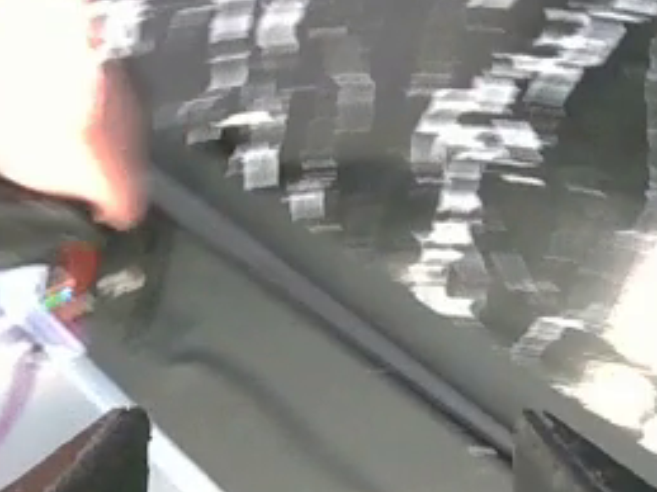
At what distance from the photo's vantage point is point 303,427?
1.565ft

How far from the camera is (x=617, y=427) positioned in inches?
14.33

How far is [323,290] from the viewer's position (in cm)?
47.2

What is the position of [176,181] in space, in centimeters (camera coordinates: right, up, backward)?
(-8.2, 3.5, -54.0)

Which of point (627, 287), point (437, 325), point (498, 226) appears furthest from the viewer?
point (437, 325)

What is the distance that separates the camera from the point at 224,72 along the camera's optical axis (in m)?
0.504

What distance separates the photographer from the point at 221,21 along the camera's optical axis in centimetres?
50.3

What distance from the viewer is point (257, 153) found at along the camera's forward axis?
492mm

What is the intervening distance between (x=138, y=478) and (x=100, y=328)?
46.9 centimetres

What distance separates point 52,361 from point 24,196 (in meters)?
0.432

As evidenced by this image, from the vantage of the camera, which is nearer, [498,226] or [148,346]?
[498,226]

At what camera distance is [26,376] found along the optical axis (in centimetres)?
66.2

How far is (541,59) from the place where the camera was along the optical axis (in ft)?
1.236

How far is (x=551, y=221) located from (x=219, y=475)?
0.242 m

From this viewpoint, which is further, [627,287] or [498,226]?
[498,226]

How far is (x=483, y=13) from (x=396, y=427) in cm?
17.9

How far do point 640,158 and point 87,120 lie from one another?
0.696ft

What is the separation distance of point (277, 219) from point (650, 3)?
0.209 meters

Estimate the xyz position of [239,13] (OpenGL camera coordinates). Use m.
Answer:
(-0.043, 0.113, -0.493)

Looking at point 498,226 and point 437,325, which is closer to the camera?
point 498,226

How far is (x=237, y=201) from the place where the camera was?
50.8 cm

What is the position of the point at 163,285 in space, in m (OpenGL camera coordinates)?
(-0.090, -0.022, -0.547)

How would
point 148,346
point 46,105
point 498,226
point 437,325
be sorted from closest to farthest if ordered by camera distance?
point 46,105 → point 498,226 → point 437,325 → point 148,346
